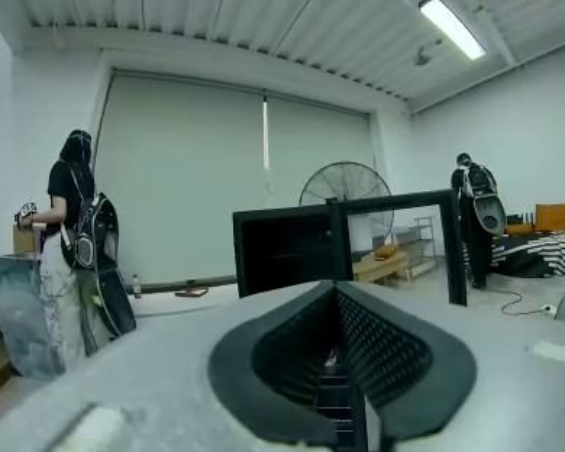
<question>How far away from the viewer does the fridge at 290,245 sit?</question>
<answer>0.82 metres</answer>
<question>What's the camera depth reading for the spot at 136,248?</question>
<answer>1.98 metres</answer>
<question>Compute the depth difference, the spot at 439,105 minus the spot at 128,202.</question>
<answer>0.69 metres</answer>
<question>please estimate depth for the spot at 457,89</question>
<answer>2.19 metres</answer>
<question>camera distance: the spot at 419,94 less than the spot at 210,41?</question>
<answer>no</answer>
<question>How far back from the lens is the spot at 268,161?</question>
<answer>2.48 metres</answer>
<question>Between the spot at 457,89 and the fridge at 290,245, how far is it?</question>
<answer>3.56 metres</answer>
